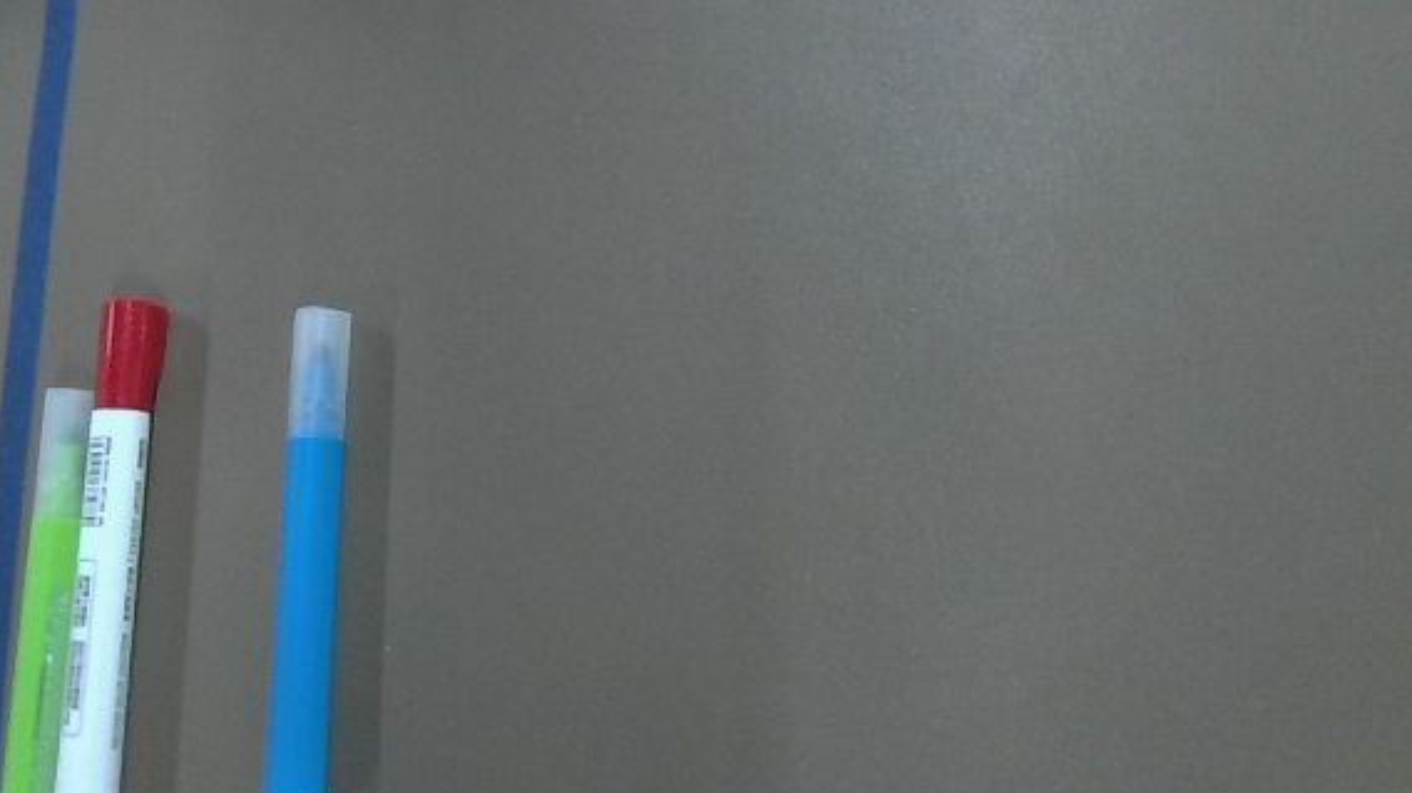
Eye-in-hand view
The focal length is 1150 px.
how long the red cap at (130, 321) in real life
3.0 cm
